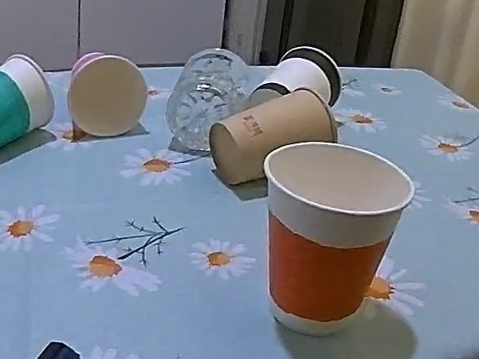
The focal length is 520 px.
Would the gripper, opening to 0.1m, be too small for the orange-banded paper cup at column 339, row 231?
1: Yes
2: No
2
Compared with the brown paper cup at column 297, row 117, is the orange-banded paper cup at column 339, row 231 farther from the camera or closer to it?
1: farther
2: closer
2
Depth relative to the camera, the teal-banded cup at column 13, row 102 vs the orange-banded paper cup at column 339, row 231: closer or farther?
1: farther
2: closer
1
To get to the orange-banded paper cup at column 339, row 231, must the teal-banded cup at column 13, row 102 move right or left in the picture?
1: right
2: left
1
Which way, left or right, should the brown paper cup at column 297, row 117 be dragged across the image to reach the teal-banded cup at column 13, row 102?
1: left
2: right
1
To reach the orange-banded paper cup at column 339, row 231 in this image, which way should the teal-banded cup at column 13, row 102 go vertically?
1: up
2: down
2
